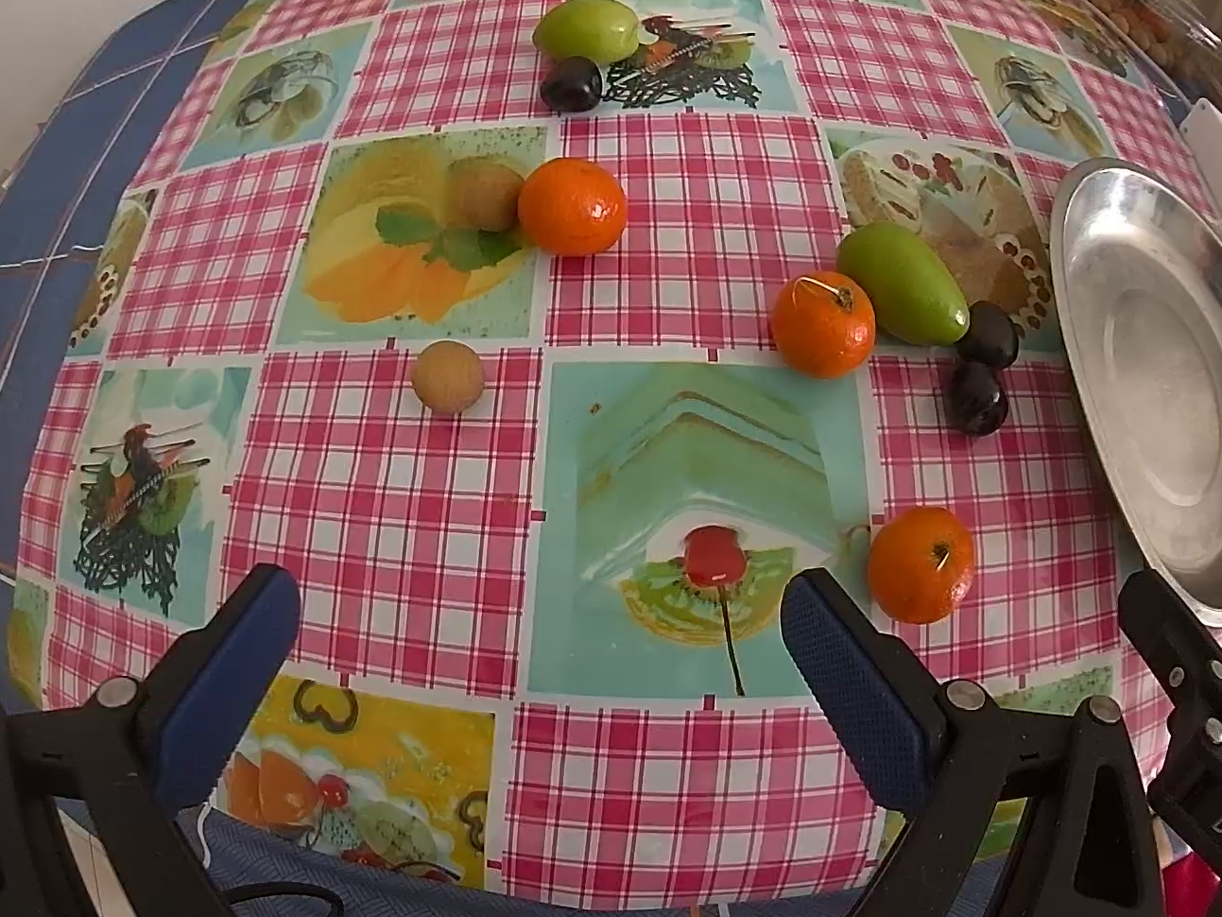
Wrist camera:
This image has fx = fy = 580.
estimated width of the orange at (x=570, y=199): 40mm.
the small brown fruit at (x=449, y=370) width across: 25mm.
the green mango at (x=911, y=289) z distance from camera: 170mm.
